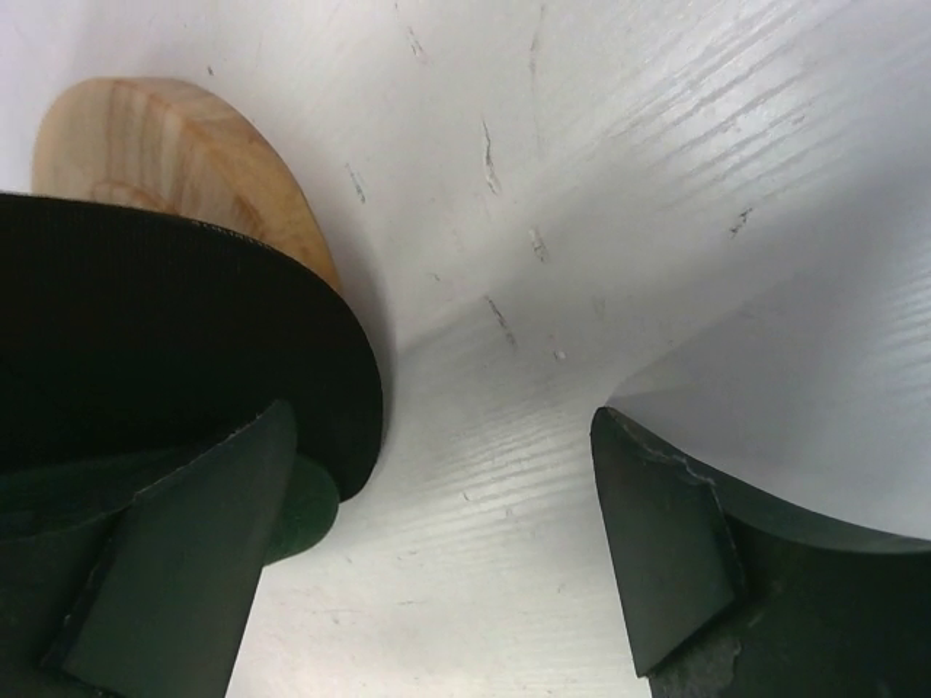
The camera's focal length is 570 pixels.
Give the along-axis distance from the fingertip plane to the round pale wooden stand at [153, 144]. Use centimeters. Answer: The round pale wooden stand at [153, 144]: 7.2cm.
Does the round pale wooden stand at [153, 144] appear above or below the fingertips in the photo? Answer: The round pale wooden stand at [153, 144] appears above the fingertips in the photo.
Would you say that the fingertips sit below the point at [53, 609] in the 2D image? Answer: No.
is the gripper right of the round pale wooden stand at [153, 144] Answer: yes
